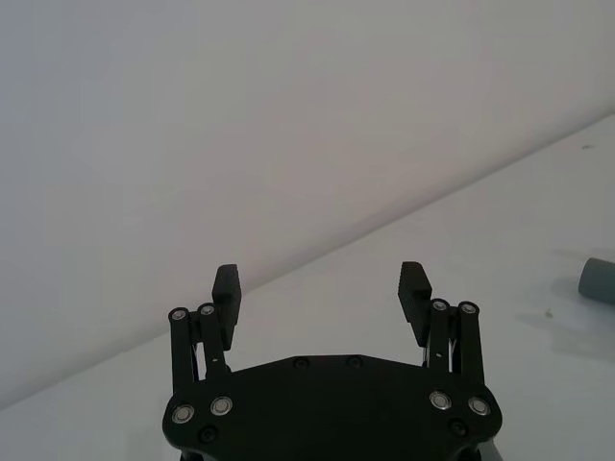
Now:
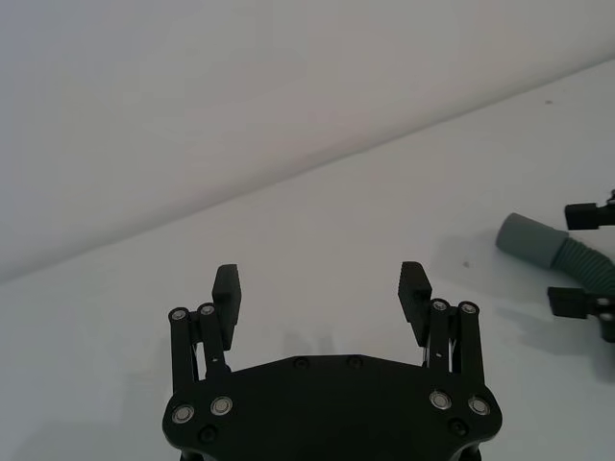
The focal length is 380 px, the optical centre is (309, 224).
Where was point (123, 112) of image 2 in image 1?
[181, 194]
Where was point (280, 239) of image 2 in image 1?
[341, 303]
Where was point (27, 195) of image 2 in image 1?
[91, 281]
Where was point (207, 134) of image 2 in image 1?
[257, 207]
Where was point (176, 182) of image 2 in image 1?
[229, 256]
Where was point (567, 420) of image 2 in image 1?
out of view
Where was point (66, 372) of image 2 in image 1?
out of view
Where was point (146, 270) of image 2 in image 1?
hidden
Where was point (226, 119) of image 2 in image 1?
[275, 191]
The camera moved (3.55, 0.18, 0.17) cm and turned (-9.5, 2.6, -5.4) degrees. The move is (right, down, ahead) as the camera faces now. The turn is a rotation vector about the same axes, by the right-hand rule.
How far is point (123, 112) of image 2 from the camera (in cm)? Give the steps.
Match in image 1: (181, 194)
Lens distortion: small
Without the rotation = (181, 194) rotated by (9.5, -2.6, 5.4) degrees = (164, 115)
Disparity in x = 164 - 123 = 41 px
Pixels from centre = 164 - 309 = -145 px
Depth = (focal length * move right - pixels from centre * move ahead) / disparity = (380 * 3.55 - (-145) * 0.17) / 41 = (1349 - (-24.65)) / 41 = 1373.65 / 41 = 33.5 cm
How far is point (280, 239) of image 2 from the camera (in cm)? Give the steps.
Match in image 1: (341, 303)
Lens distortion: small
Without the rotation = (341, 303) rotated by (9.5, -2.6, 5.4) degrees = (319, 241)
Disparity in x = 319 - 280 = 39 px
Pixels from centre = 319 - 309 = 10 px
Depth = (focal length * move right - pixels from centre * move ahead) / disparity = (380 * 3.55 - 10 * 0.17) / 39 = (1349 - 1.7) / 39 = 1347.3 / 39 = 34.5 cm
